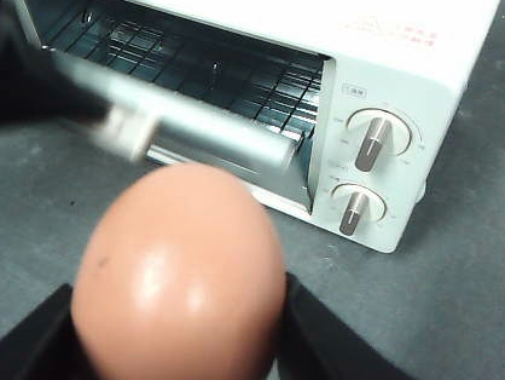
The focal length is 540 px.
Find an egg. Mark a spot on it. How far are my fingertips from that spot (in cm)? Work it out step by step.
Where the fingertips would meet: at (178, 296), depth ≈ 12.3 cm
Egg: at (179, 293), depth ≈ 9.5 cm
Ahead = object depth - fingertip depth = 9.5 - 12.3 = -2.8 cm
Right of the fingertips ≈ 0.0 cm
Down from the fingertips ≈ -0.7 cm
Distance = sqrt(ahead^2 + right^2 + down^2) = sqrt((-2.8)^2 + 0.0^2 + (-0.7)^2) = 2.9 cm
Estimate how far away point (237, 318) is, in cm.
9.6
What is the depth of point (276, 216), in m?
0.471
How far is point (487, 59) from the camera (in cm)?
55.4
